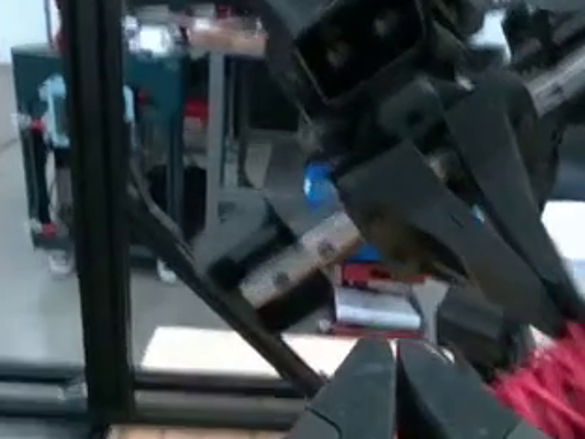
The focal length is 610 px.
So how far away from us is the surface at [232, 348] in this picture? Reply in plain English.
Looking through the camera, the surface at [232, 348] is about 71.5cm away.
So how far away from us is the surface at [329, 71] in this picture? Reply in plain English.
Looking through the camera, the surface at [329, 71] is about 20.2cm away.
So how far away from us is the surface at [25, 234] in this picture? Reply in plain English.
Looking through the camera, the surface at [25, 234] is about 282.9cm away.
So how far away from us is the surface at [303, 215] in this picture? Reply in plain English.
Looking through the camera, the surface at [303, 215] is about 22.5cm away.
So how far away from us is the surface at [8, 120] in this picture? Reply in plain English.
Looking through the camera, the surface at [8, 120] is about 471.1cm away.
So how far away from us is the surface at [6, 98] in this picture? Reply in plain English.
Looking through the camera, the surface at [6, 98] is about 535.1cm away.
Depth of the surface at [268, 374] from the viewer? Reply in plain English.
Looking through the camera, the surface at [268, 374] is about 63.8cm away.
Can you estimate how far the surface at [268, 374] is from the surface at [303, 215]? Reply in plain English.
In the real scene, the surface at [303, 215] and the surface at [268, 374] are separated by 44.7cm, point to point.
